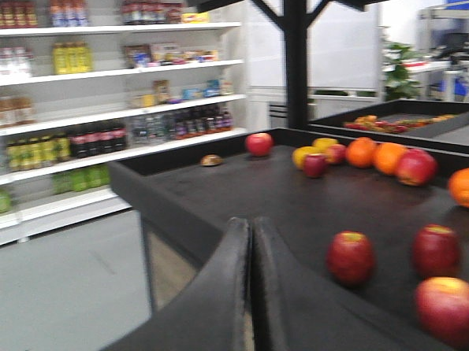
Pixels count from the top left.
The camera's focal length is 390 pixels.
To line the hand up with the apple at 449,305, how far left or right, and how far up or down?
Approximately 9.2 inches to the right and 10.2 inches down.
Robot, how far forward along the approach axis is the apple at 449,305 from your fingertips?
Approx. 10.0 inches.
